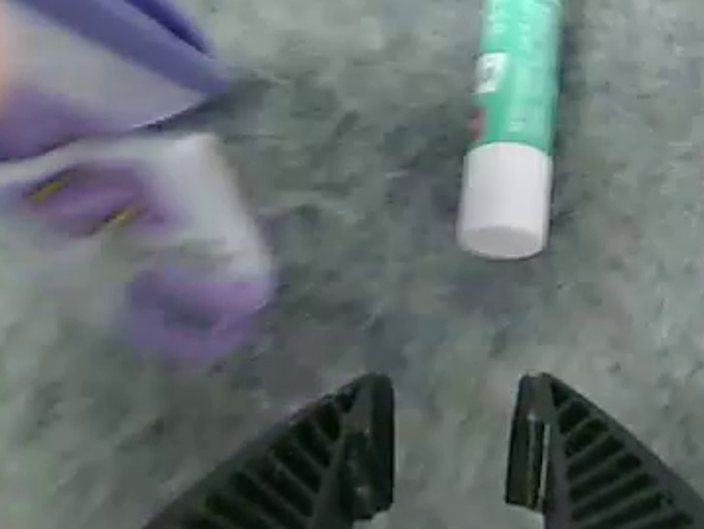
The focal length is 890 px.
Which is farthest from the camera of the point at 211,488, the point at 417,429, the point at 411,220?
the point at 411,220

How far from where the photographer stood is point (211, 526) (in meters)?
0.098

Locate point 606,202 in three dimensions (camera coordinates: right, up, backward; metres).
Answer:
(0.062, 0.015, -0.213)

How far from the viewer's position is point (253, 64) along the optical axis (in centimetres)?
25.1

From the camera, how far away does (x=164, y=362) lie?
0.725 feet

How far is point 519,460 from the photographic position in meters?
0.120

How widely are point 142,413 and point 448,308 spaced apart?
75 millimetres

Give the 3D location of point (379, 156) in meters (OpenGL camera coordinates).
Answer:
(0.007, 0.028, -0.230)

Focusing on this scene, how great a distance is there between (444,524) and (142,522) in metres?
0.068

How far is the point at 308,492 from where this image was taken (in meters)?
0.107

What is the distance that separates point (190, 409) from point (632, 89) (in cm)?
13.6

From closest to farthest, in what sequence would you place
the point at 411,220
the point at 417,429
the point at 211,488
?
the point at 211,488
the point at 417,429
the point at 411,220

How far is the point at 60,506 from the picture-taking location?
0.213 metres

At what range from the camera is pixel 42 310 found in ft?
0.767

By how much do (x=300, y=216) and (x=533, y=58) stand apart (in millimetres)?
71

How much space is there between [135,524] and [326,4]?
145 millimetres

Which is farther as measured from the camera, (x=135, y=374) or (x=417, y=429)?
(x=135, y=374)

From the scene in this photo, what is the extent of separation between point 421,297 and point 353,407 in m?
0.092

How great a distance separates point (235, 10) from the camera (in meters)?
0.260

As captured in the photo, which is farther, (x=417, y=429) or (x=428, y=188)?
(x=428, y=188)

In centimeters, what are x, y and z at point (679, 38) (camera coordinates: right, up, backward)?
(8.6, 6.0, -22.6)

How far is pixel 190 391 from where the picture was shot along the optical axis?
217mm

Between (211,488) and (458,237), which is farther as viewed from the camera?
(458,237)
